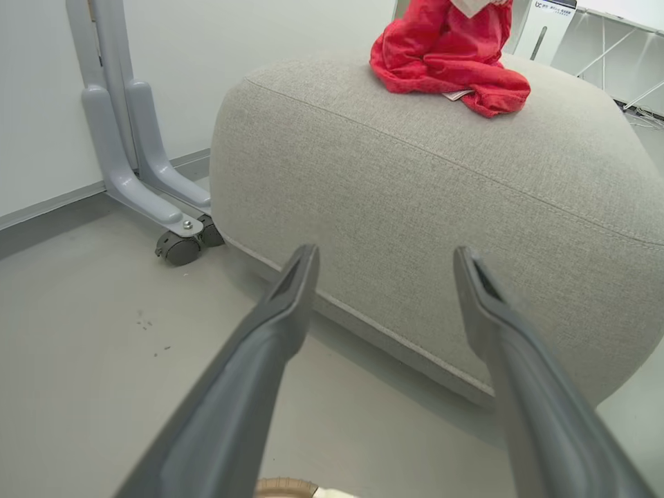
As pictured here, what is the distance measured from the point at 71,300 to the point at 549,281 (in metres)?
0.601

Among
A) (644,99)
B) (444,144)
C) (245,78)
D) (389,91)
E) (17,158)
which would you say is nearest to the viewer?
(444,144)

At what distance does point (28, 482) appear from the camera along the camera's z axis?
34.9 centimetres

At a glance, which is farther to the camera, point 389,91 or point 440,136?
point 389,91

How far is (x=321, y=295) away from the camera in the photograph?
0.433 metres

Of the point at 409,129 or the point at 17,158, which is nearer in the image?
the point at 409,129

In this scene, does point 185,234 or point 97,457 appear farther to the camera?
point 185,234

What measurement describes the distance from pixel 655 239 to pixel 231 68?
0.763 meters

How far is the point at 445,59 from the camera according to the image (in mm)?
340

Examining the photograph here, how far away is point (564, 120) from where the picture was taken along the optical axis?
361mm

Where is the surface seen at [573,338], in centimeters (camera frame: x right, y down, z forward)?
(21.7, 8.1, 28.0)

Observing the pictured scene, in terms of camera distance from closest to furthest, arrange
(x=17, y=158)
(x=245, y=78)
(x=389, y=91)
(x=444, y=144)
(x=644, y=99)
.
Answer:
(x=444, y=144) < (x=389, y=91) < (x=245, y=78) < (x=17, y=158) < (x=644, y=99)

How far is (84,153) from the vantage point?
0.567m

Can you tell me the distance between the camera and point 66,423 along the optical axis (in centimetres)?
39.3

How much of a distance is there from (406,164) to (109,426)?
423mm

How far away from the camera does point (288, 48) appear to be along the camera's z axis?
81.8 centimetres

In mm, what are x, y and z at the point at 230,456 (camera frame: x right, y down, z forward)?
(-17, 35, 59)

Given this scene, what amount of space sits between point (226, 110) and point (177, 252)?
26.5 cm

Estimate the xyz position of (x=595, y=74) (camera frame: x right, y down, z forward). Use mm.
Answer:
(2408, -1611, 2733)

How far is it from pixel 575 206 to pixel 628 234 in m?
0.048

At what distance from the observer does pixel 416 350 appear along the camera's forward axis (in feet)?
1.267

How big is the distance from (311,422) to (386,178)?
307 millimetres

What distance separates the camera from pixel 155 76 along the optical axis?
59.9cm
